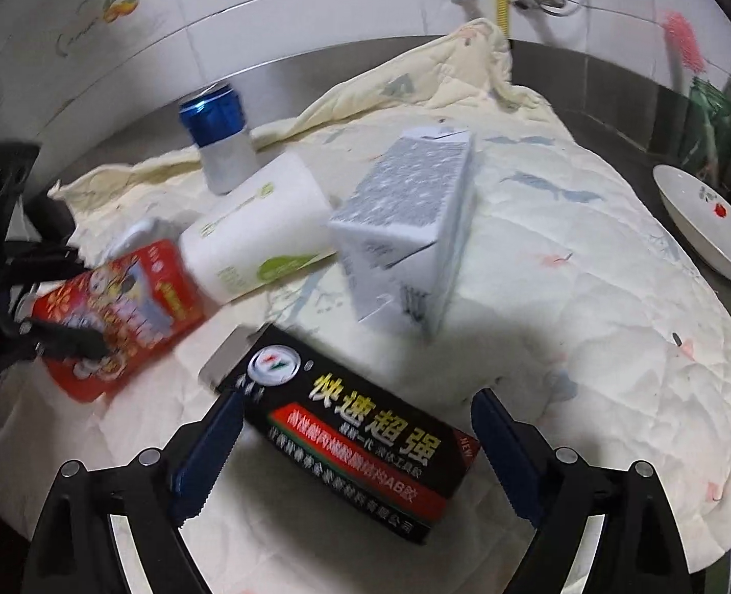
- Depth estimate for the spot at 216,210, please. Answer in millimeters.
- 160 millimeters
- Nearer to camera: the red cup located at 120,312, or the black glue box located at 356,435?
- the black glue box
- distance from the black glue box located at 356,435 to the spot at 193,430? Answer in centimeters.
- 5.5 centimeters
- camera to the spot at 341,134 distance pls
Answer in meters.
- 0.349 meters
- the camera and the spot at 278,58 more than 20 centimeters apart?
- yes
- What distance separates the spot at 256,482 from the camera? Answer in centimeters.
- 11.4 centimeters
